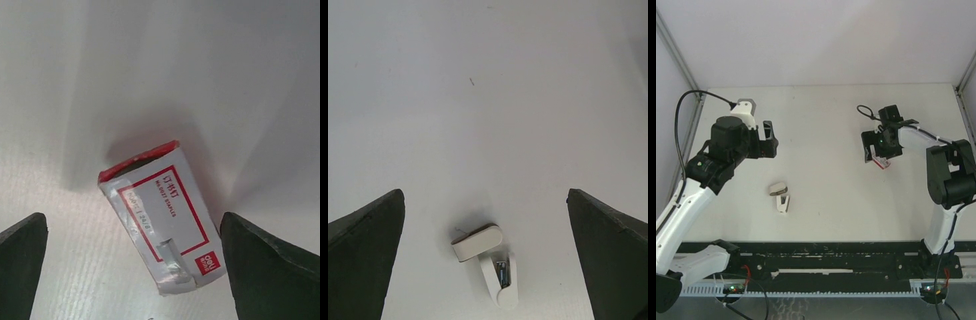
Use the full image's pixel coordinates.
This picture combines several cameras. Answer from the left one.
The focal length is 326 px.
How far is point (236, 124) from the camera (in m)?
0.14
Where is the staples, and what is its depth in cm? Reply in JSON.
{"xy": [170, 268], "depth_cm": 14.6}
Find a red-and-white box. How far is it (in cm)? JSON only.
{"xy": [161, 219], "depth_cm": 13.6}
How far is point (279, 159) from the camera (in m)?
0.14
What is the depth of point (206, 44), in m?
0.12
